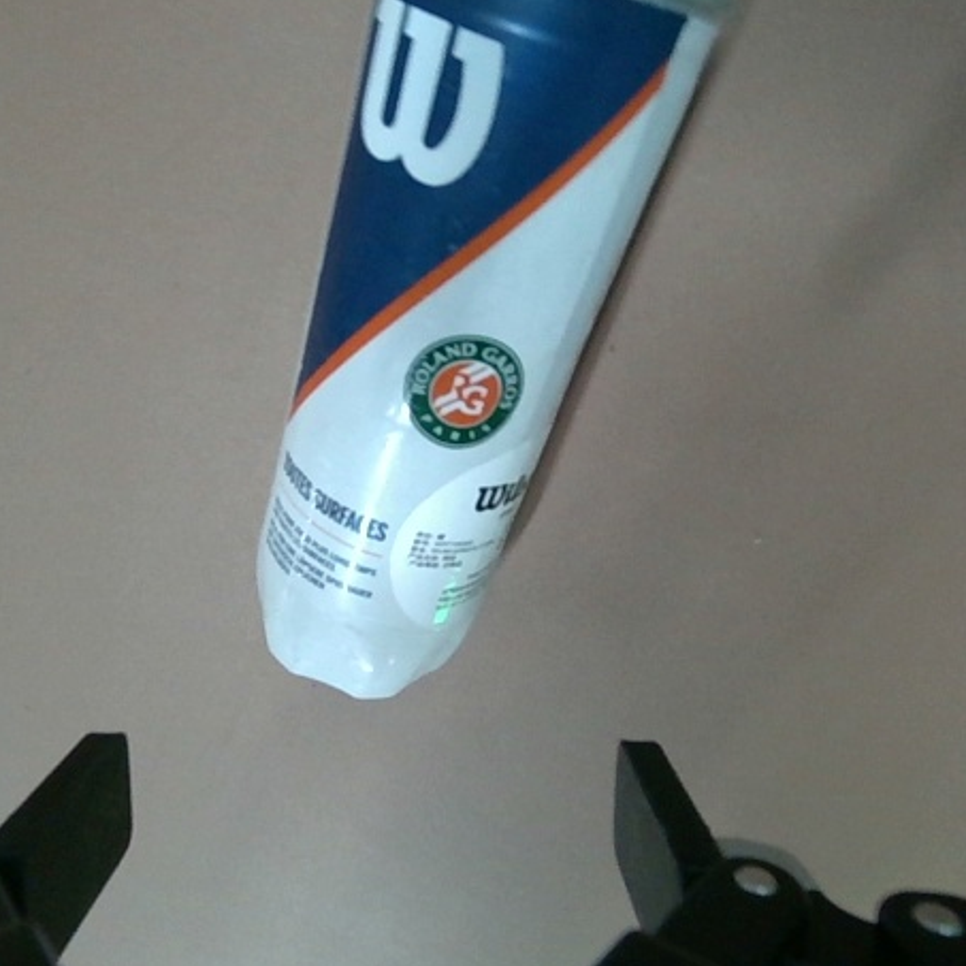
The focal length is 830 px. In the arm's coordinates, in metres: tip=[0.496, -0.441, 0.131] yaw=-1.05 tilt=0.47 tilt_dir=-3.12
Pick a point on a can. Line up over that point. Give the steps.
Can: at (527, 88)
Spot straight below the gripper: (451, 574)
Gap right in the image ≈ 0.017 m
Gap up in the image ≈ 0.123 m
Image right, in the arm's axes = (cos(yaw), sin(yaw)) = (cos(-1.05), sin(-1.05)) = (0.498, -0.867)
Image up, in the arm's axes = (-sin(yaw), cos(yaw)) = (0.867, 0.498)
Move = gap right * image right + gap up * image up = 0.017 * (0.498, -0.867) + 0.123 * (0.867, 0.498) = (0.115, 0.047) m
Goal = tip + move = (0.496, -0.441) + (0.115, 0.047) = (0.611, -0.394) m
Distance to move = sqrt(0.115^2 + 0.047^2) = 0.124 m
Lined up before the move (within 0.02 m)? 0.124 >= 0.02, so no
